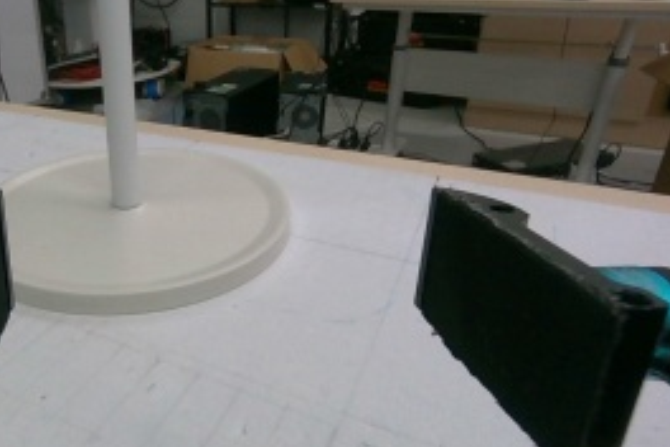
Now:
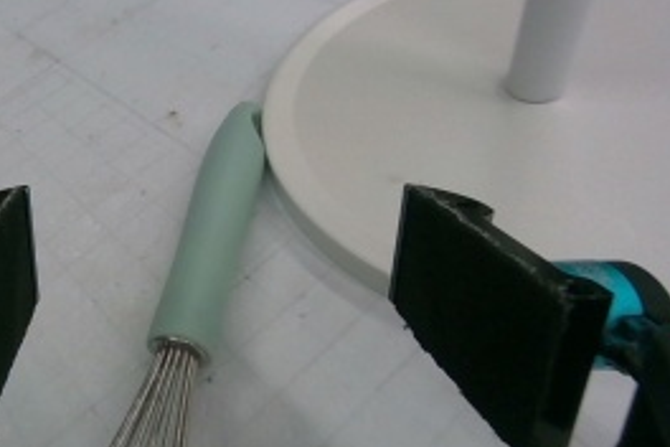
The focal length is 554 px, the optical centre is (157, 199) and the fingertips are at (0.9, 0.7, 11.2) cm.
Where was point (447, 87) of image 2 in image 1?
[83, 206]
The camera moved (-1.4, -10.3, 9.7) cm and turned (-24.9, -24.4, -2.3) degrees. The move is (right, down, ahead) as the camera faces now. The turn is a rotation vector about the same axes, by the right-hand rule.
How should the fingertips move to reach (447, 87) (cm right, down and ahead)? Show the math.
In image 1: (83, 206)
Lens distortion: small
With the camera's turn undone = (83, 206) rotated by (24.9, 24.4, 2.3) degrees = (338, -57)
Disparity in y = -57 - 87 = -144 px
Pixels from centre = -57 - 199 = -256 px
Depth = (focal length × move down - pixels from centre × move ahead) / disparity = (554 × (-10.3) - (-256) × 9.7) / (-144) = (-5706.2 - (-2483.2)) / (-144) = -3223 / (-144) = 22.4 cm
Right of the camera ≈ 11.9 cm
Down from the camera ≈ -4.6 cm
From the fingertips = (right, down, depth) - fingertips = (11.9, -4.6, 22.4) - (0.9, 0.7, 11.2) = (11.0, -5.3, 11.2) cm
Would closing now pinch that exact spot? no
